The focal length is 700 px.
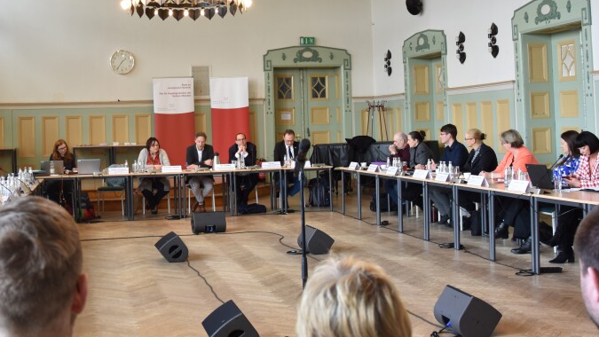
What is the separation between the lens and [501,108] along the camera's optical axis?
9811 millimetres

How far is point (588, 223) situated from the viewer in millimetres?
1501

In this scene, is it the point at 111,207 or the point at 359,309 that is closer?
the point at 359,309

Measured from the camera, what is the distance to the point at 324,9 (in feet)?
43.4

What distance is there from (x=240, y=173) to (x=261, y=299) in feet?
16.6

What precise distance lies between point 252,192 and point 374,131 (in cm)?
270

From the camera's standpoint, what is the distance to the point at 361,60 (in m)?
13.4

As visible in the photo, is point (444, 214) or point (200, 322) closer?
point (200, 322)

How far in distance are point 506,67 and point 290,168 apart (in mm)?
3211

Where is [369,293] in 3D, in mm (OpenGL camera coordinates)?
(140, -252, -1445)

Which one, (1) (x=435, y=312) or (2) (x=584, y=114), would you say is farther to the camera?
(2) (x=584, y=114)

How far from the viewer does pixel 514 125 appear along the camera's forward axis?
31.4ft

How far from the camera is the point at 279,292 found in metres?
5.53

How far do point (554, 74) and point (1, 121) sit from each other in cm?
880

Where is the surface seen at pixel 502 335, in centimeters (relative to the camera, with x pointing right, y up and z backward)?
(122, -101, -440)

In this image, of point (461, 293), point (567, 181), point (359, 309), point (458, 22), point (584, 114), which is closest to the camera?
point (359, 309)

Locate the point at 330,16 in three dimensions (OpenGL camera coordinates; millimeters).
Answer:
(583, 2894, -13252)

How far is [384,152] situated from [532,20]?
299cm

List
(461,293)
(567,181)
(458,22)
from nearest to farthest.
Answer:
(461,293) < (567,181) < (458,22)

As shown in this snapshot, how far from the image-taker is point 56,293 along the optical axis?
1221 mm

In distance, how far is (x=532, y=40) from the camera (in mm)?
9193

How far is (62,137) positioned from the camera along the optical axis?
1196cm

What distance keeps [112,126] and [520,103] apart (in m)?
6.82
